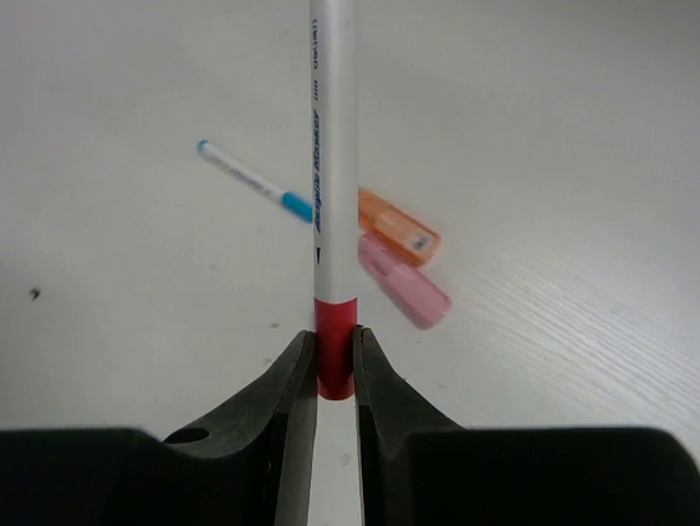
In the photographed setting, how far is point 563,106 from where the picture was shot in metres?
0.382

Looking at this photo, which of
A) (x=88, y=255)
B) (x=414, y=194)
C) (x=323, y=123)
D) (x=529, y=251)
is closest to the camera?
(x=323, y=123)

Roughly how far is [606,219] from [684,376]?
0.117m

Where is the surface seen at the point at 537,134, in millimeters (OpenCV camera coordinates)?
(145, -98, 378)

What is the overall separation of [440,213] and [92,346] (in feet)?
0.952

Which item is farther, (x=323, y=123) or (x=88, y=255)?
(x=88, y=255)

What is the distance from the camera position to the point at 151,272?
0.394m

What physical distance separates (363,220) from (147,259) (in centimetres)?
17.9

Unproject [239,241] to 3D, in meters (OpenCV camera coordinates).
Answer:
(-0.087, -0.016, 0.390)

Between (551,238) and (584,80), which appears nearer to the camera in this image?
(551,238)

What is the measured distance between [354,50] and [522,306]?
10.16 inches

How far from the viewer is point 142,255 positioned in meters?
0.400

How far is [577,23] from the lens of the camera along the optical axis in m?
0.401

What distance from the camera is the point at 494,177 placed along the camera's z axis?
1.227ft

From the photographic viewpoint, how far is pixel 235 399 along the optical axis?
9.3 centimetres

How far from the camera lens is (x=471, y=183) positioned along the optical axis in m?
0.375

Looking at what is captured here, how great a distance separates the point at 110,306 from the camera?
0.392 m

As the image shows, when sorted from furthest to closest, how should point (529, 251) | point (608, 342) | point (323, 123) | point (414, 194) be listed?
point (414, 194), point (529, 251), point (608, 342), point (323, 123)

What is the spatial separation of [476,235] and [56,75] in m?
0.417

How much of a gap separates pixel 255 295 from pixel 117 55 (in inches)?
10.91

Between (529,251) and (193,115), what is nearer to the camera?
(529,251)

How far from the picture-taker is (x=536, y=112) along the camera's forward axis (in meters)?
0.384

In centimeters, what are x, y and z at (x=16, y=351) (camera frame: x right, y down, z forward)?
(-26.9, 7.1, 39.3)
